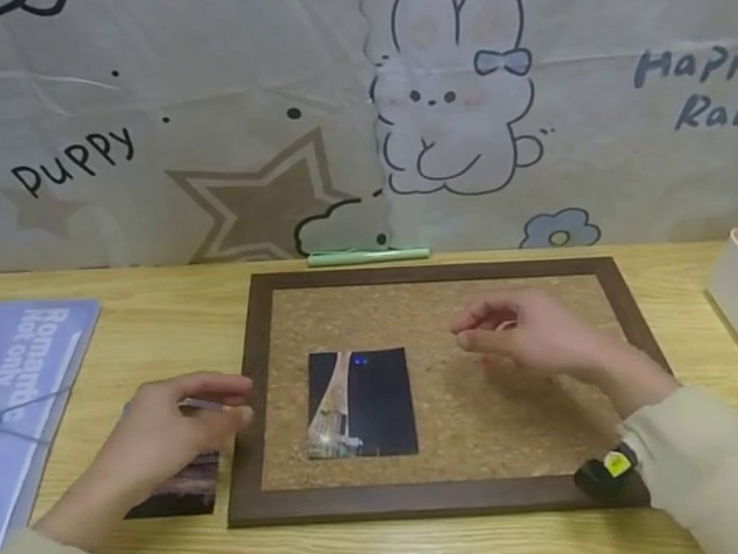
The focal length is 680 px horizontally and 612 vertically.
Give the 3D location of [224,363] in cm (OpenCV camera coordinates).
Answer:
(-13.9, 9.2, 65.0)

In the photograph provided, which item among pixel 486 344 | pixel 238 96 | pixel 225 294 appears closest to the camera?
pixel 486 344

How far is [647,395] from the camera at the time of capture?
46.6cm

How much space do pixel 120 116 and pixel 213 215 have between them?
0.490ft

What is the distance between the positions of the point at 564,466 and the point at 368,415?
171mm

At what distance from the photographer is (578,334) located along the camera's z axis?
0.500m

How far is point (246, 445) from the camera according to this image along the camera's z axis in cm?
58.1

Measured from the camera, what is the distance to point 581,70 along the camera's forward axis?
0.628 meters

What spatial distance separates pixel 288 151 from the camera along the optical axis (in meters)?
0.670

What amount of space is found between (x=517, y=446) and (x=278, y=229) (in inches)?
13.99

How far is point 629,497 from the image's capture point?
495mm

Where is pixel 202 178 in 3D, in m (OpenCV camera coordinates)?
(-0.170, -0.112, 0.684)

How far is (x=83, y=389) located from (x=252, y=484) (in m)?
0.203

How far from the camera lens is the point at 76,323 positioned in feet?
2.298

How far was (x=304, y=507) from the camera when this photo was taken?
548 millimetres

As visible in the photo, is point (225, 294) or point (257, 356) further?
point (225, 294)

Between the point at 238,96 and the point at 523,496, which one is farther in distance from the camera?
the point at 238,96

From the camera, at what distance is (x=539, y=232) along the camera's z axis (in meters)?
0.776

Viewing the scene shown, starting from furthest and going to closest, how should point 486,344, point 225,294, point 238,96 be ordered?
point 225,294
point 238,96
point 486,344

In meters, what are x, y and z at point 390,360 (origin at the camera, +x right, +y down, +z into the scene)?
(0.021, 0.088, 0.654)

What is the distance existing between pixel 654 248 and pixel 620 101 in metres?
0.225

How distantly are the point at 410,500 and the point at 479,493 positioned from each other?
56mm
